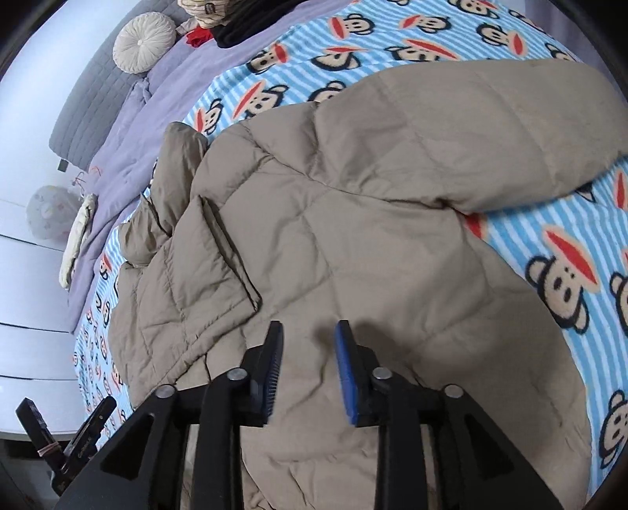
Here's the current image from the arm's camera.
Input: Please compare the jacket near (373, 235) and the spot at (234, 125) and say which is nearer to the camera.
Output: the jacket near (373, 235)
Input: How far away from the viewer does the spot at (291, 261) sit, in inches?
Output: 7.2 in
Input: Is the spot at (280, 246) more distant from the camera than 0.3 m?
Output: nope
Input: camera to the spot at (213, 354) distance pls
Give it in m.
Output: 0.212 m
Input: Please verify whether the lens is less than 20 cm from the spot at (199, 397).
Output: yep
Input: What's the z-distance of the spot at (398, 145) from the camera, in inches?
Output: 6.0 in
